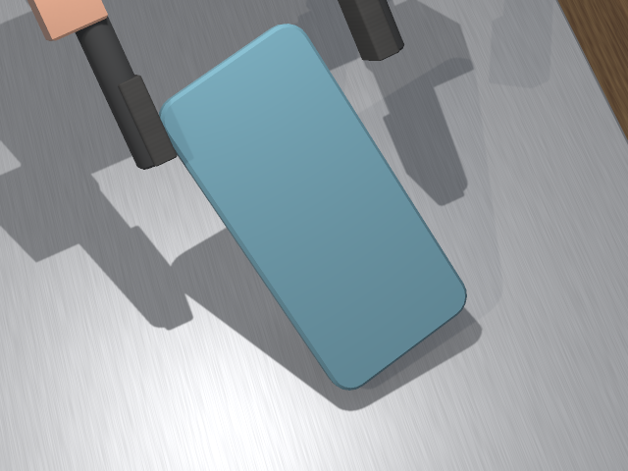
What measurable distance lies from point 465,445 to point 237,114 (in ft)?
0.572

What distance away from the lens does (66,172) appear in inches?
26.60

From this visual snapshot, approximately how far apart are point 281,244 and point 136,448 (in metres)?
0.110

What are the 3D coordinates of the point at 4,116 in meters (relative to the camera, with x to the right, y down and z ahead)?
(-0.155, -0.060, 0.693)

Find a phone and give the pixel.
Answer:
(314, 205)

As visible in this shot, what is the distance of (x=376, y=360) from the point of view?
1.978ft

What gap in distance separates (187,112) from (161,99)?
0.137 meters

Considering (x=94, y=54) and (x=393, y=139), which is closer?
(x=94, y=54)

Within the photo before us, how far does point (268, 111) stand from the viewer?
57.5cm

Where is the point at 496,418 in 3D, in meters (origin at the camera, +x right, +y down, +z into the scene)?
(0.080, 0.080, 0.609)

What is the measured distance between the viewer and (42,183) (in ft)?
2.205

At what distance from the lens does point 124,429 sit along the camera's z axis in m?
0.606

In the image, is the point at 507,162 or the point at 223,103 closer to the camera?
the point at 223,103

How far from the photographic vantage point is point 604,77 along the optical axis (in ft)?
4.941

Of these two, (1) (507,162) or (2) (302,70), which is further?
(1) (507,162)

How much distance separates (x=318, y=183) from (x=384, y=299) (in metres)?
0.059

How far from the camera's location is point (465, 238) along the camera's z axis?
65.7cm

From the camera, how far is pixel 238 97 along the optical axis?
571mm
